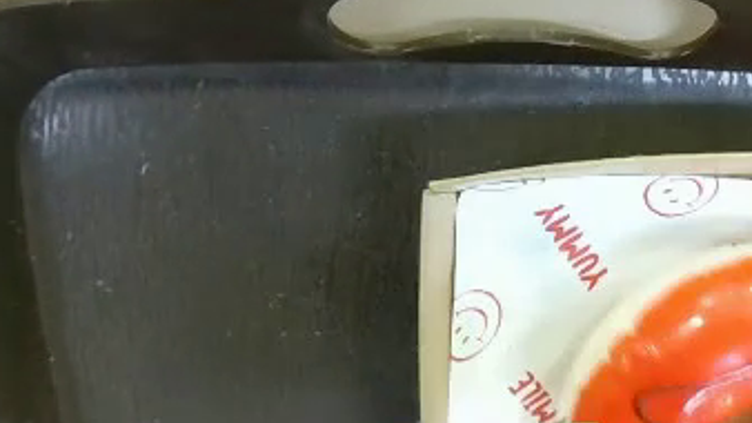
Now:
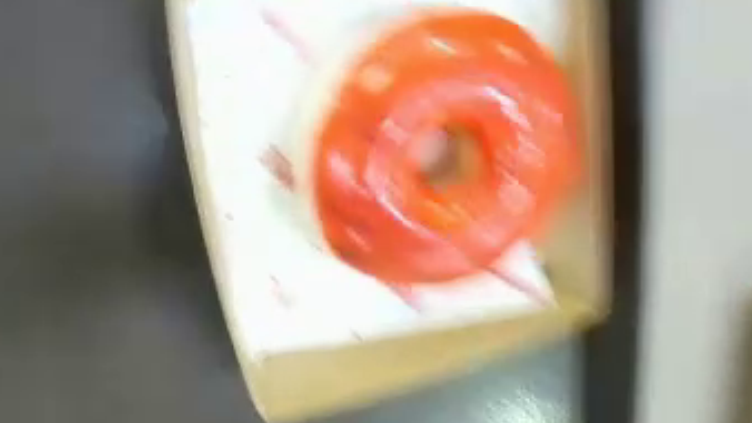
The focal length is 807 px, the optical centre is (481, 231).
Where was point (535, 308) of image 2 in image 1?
out of view
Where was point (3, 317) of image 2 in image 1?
out of view
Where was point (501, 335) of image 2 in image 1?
out of view
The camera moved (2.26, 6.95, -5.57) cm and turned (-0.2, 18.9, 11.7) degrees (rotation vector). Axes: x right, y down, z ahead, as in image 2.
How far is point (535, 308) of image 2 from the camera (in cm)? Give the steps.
Same point in image 1: out of view, so can't triangulate
Depth ≈ 29.8 cm
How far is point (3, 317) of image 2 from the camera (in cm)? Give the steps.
Same point in image 1: out of view, so can't triangulate
Depth ≈ 23.5 cm
